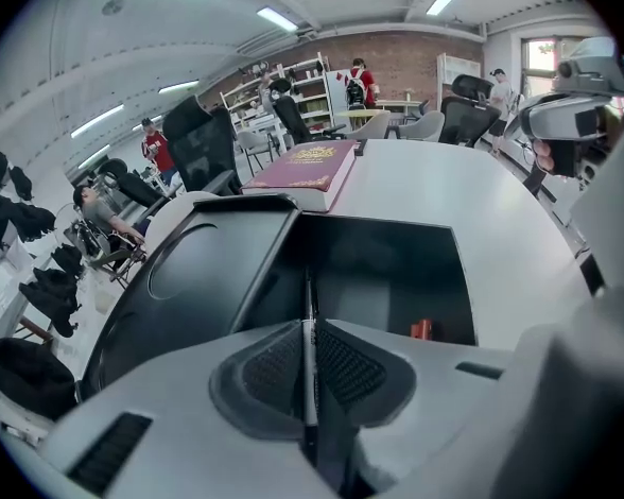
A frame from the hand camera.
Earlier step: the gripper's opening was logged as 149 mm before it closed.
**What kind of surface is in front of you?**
It is a smooth white tabletop in a large indoor room.

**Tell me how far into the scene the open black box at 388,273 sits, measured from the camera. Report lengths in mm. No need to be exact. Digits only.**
137

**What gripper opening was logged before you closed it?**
The logged gripper opening was 149 mm.

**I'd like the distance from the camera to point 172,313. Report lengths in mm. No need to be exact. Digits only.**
80

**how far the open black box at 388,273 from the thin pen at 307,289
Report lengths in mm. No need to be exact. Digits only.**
74

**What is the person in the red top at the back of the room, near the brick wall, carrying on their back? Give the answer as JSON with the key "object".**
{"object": "backpack"}

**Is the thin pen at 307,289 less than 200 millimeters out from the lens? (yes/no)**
yes

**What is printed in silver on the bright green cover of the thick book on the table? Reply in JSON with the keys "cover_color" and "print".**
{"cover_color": "dark red or maroon, not bright green", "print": "a gold-coloured design, not silver"}

